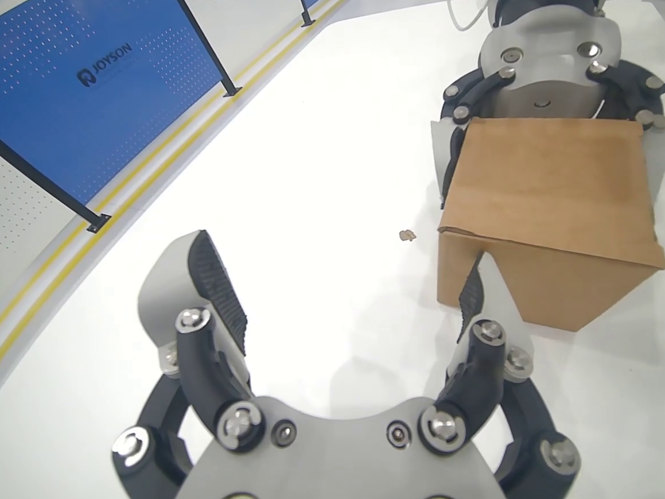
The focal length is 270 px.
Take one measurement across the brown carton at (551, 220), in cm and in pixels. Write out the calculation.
Physical size ≈ 11.3 cm
Opposite edges: (550, 326), (553, 118)
Size in pixels = √((553 − 550)² + (326 − 118)²) = 208 px
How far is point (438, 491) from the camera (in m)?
0.048
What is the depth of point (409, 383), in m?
0.160
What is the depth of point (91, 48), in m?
1.412
